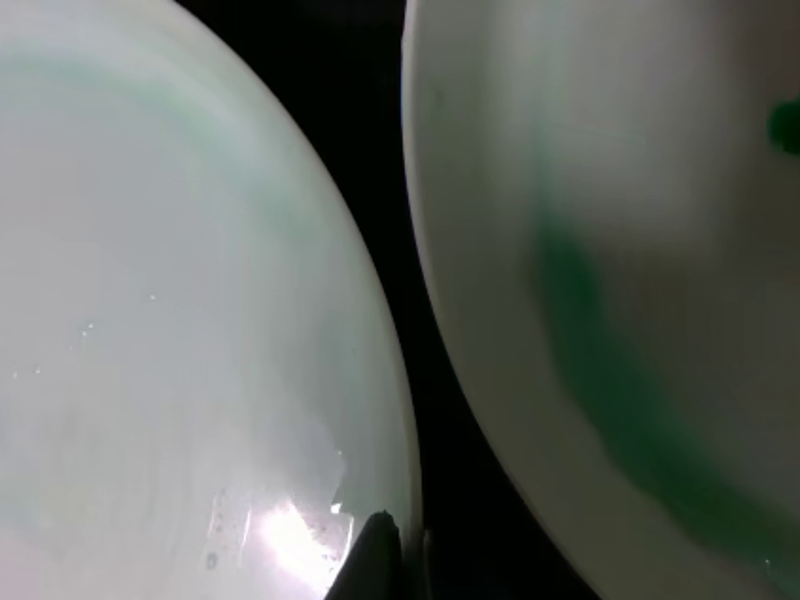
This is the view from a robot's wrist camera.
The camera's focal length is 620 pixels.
Q1. how far forward along the approach axis is the mint-tinted white round plate at (103, 351) relative to the finger tips
(in centimeters) Return JSON.
A1. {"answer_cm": 3.5}

Q2. Does the hand have to go higher or lower in its camera image to point at the mint-tinted white round plate at (103, 351)? Return JSON.
A2. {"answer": "up"}

Q3. The mint-tinted white round plate at (103, 351) is on the left or the right of the end effector? Return JSON.
A3. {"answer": "left"}

